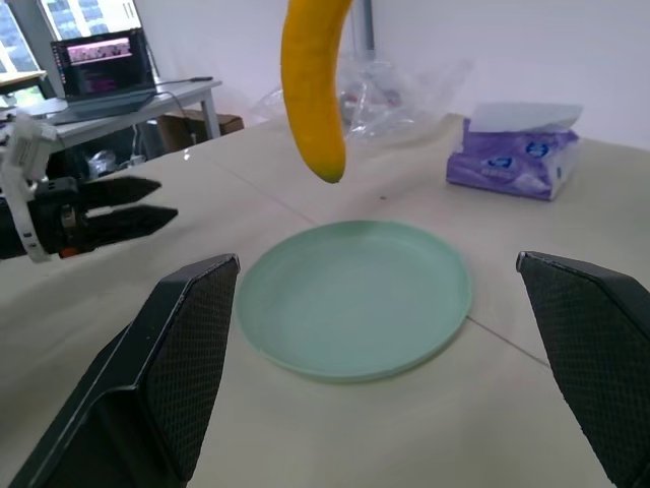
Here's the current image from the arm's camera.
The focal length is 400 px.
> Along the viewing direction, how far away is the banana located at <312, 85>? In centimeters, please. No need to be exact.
28 cm
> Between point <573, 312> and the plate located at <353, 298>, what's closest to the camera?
point <573, 312>
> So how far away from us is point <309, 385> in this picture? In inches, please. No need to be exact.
11 in
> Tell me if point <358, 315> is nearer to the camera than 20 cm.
no
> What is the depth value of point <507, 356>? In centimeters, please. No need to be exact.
28 cm
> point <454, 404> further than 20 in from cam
no
